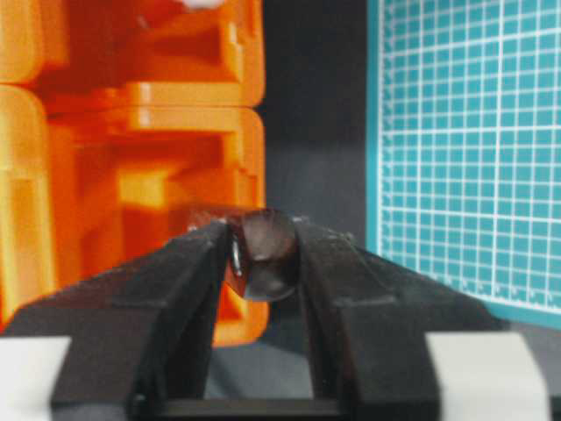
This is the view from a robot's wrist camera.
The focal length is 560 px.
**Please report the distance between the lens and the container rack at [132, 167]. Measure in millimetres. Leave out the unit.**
360

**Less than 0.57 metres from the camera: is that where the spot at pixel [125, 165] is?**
yep

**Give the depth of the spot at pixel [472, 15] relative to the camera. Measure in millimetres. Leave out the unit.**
324

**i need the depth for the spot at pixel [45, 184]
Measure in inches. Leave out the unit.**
7.2

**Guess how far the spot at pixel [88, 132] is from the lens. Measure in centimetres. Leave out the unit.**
26.2

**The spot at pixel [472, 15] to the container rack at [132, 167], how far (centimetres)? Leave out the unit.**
22.7

